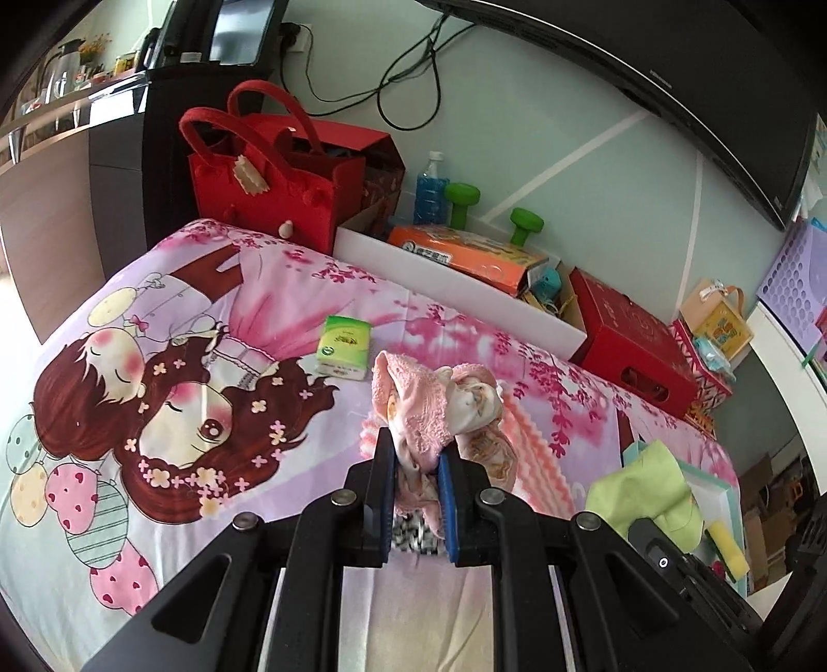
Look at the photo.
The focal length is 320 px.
The real width of the green packet is roughly 4.7 cm.
